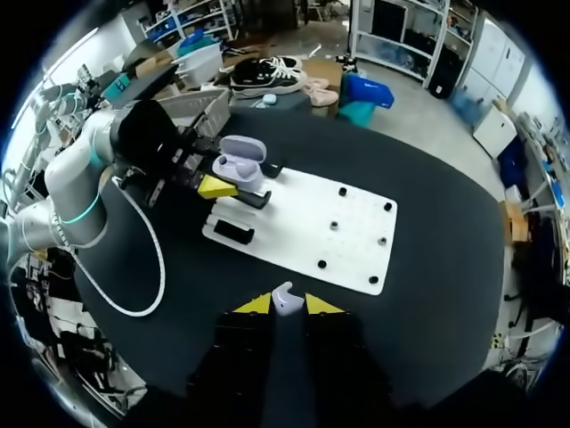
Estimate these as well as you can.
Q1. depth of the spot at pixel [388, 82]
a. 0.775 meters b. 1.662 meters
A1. b.

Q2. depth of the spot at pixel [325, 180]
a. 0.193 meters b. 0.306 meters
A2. b.

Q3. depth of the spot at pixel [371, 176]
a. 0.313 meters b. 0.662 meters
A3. a.

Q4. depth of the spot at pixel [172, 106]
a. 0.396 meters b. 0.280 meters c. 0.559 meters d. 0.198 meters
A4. a.

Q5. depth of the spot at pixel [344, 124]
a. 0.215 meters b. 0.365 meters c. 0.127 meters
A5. b.

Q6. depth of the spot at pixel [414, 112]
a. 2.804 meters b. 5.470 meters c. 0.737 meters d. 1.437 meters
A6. d.

